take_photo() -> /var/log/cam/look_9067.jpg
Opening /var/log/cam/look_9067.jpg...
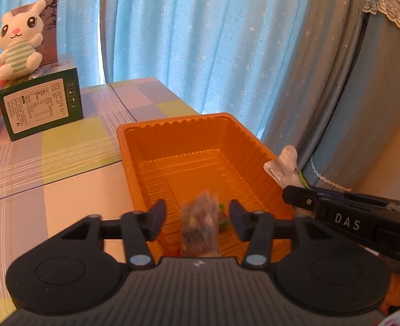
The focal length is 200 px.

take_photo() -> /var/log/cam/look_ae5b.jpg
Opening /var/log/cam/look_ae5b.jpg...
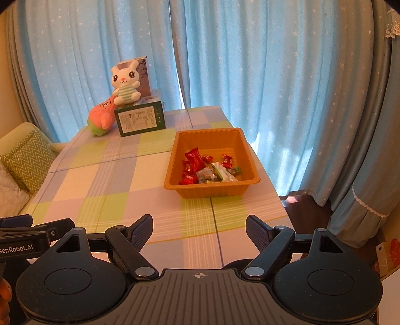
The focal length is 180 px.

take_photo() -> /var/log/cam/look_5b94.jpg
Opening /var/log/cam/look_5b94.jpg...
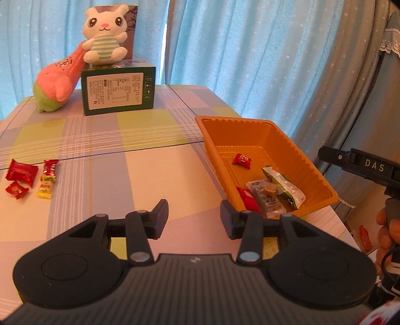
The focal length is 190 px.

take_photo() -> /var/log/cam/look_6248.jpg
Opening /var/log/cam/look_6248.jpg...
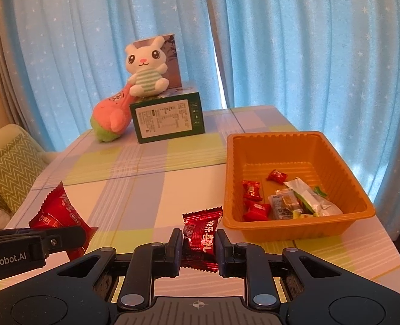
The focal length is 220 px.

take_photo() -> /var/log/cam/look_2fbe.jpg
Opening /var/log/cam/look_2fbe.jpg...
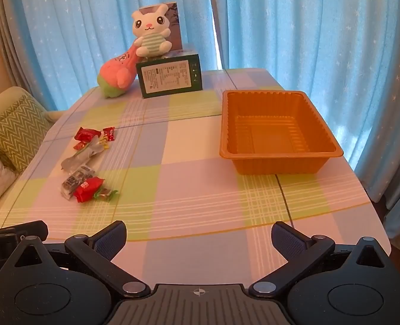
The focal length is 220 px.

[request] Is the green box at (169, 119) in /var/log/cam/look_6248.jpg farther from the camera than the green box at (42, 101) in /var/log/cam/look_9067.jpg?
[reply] Yep.
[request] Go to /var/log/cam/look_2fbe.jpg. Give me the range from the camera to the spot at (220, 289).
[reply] About 5.6 cm.
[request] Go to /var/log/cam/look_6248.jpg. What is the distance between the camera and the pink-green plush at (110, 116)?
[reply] About 68.5 cm.
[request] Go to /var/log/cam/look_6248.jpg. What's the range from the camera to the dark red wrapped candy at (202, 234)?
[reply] About 13.9 cm.
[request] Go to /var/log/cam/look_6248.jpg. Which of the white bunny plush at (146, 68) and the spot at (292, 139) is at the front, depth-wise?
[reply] The spot at (292, 139).
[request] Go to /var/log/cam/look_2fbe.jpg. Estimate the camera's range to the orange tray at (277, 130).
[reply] About 51.1 cm.
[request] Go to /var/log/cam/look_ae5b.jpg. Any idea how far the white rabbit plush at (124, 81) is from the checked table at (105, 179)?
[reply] About 40.9 cm.
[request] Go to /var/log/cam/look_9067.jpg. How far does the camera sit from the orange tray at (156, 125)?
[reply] About 31.4 cm.
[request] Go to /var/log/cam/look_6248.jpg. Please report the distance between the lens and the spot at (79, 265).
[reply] About 7.1 cm.
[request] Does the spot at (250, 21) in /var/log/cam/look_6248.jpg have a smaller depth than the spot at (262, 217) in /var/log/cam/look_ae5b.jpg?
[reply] Nope.
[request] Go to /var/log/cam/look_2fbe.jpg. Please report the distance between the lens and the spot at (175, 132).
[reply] About 54.3 cm.
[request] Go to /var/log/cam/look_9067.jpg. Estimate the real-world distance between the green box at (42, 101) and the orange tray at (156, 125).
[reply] About 27.8 cm.
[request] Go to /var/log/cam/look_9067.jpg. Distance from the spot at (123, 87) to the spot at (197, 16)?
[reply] About 38.2 cm.
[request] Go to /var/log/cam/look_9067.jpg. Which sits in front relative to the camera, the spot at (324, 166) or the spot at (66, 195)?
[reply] The spot at (66, 195).
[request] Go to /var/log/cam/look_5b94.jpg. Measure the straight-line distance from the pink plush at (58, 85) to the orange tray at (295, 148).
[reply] About 63.1 cm.
